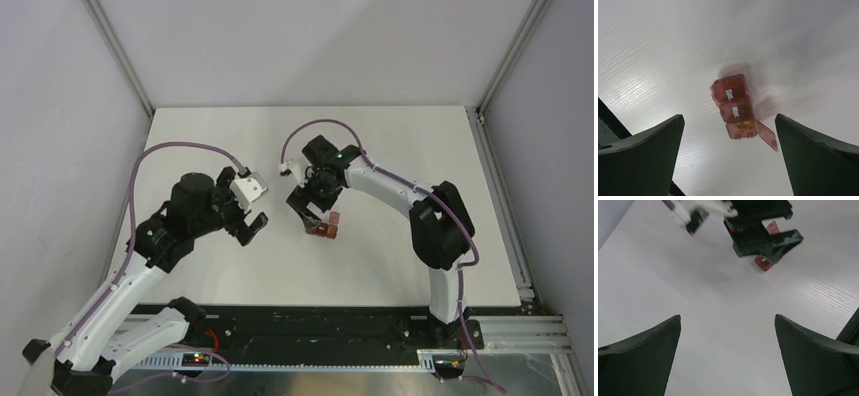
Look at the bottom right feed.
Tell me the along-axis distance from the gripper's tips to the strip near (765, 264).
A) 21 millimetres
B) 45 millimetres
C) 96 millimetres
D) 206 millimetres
D
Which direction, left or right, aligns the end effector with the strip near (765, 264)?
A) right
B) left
A
